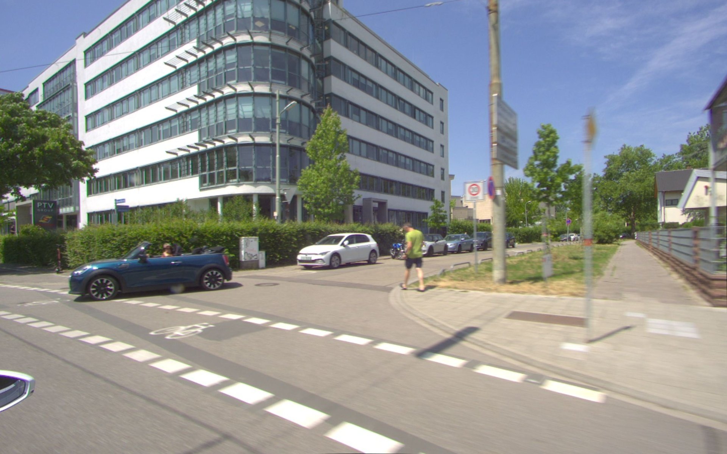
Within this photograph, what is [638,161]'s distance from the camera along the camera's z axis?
247ft

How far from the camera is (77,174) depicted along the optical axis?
20486 millimetres

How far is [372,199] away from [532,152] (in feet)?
61.9

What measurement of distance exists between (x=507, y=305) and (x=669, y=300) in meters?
3.21

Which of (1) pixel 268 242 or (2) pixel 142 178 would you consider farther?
(2) pixel 142 178

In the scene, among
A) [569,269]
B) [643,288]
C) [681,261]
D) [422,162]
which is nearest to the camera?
[643,288]

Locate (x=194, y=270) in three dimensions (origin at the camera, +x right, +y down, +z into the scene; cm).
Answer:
(-456, 94, 1001)

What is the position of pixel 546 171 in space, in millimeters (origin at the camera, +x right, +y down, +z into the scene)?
(8008, -2617, 16326)

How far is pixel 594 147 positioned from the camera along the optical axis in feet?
15.7

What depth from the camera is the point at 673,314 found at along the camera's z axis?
638 cm

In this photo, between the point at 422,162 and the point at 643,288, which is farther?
the point at 422,162

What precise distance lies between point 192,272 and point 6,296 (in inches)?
195

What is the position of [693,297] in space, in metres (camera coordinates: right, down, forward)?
(6.80, 1.26, 7.68)

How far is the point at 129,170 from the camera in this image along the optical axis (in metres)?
32.0

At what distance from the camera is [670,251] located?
1377 centimetres

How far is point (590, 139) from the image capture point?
4830mm

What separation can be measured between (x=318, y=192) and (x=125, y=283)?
14.0 m

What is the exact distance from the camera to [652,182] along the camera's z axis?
68.2 meters

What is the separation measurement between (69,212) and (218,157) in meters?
26.0

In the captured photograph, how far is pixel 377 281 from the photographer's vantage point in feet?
38.5

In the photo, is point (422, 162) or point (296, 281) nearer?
point (296, 281)

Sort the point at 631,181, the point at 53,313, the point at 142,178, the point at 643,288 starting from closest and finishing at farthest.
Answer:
the point at 53,313, the point at 643,288, the point at 142,178, the point at 631,181

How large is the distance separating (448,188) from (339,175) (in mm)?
34135
